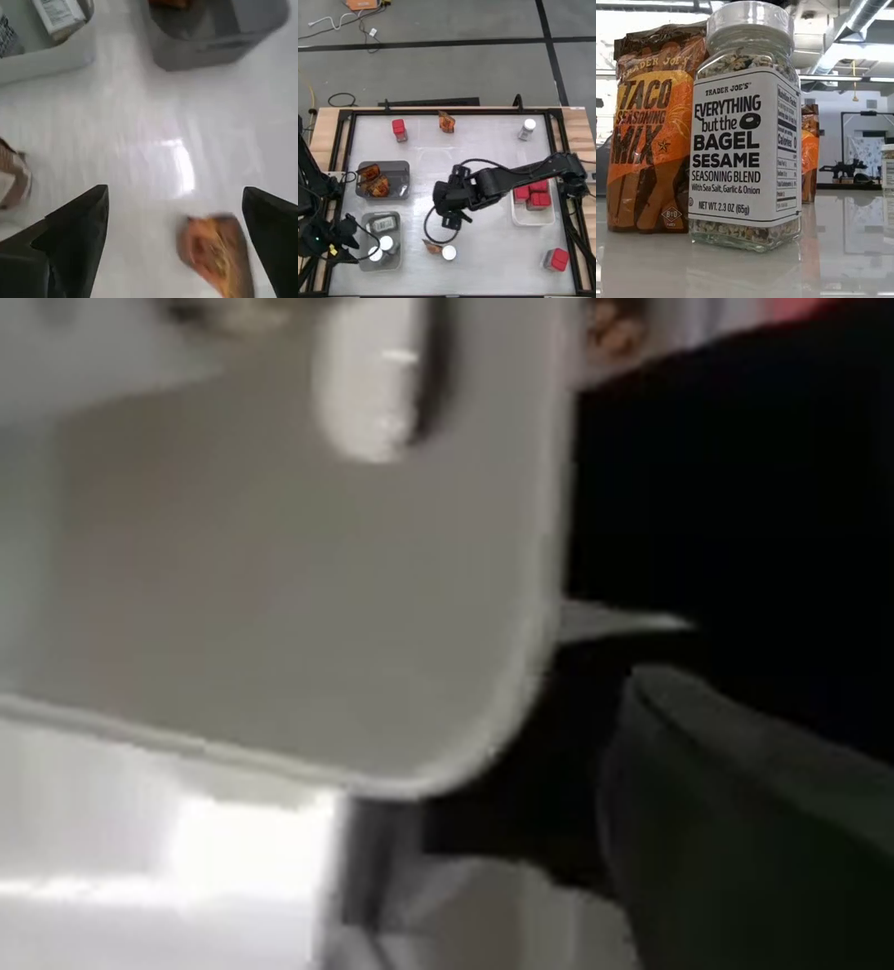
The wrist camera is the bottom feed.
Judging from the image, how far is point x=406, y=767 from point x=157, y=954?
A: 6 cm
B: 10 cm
A
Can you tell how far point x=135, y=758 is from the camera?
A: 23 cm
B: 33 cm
A
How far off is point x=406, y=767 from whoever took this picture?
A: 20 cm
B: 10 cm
A
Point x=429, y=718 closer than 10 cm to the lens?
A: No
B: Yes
A
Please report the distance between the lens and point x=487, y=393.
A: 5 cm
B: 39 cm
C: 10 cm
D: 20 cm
D
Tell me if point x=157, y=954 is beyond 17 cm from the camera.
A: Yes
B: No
A
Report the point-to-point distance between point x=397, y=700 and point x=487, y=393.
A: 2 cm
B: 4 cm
B
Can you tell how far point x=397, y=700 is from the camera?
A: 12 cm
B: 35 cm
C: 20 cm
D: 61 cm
C
